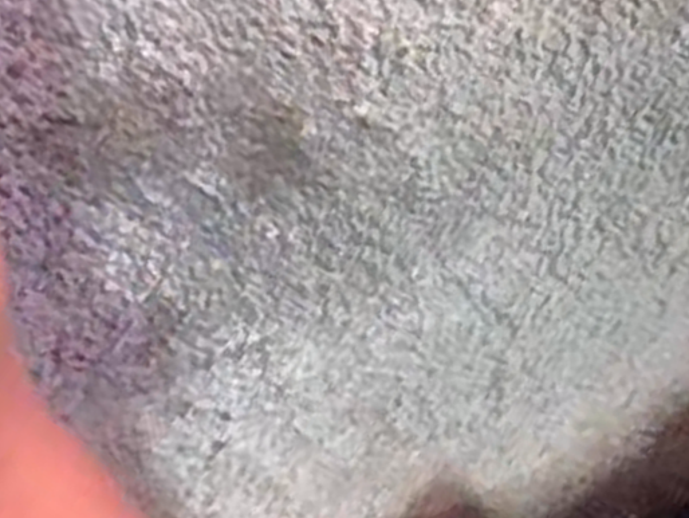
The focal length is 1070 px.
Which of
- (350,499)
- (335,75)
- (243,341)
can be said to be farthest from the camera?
(350,499)

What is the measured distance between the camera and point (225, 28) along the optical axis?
33.87 inches

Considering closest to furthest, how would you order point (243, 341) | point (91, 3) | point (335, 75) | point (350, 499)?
1. point (91, 3)
2. point (335, 75)
3. point (243, 341)
4. point (350, 499)

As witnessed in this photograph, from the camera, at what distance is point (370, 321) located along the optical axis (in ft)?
3.487

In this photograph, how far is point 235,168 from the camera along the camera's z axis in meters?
0.919

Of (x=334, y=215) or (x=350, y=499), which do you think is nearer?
(x=334, y=215)

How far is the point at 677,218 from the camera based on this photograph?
1.152m

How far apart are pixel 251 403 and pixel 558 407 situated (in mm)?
380

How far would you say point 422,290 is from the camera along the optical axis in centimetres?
106.7

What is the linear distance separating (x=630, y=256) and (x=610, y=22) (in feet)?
0.941

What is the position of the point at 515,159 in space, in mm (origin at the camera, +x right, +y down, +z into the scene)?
(166, -97, 1028)

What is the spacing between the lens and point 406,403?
1.139 m

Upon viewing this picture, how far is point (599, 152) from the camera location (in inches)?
41.96

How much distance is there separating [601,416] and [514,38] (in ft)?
1.700

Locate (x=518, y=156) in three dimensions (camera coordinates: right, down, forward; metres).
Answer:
(0.168, -0.099, 1.028)

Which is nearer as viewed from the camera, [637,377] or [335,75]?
[335,75]

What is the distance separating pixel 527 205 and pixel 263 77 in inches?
12.62

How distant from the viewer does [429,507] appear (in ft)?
4.003

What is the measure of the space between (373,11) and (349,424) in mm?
441

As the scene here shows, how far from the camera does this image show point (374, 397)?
43.98 inches

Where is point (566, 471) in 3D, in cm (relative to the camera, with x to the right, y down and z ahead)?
(26.9, 25.8, 128.7)

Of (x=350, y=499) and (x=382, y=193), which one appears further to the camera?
(x=350, y=499)

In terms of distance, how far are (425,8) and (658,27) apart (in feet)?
0.827
